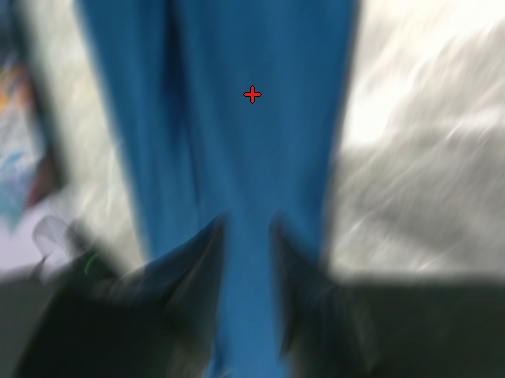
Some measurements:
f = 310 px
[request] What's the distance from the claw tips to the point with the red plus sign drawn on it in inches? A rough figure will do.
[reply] Approx. 3 inches.
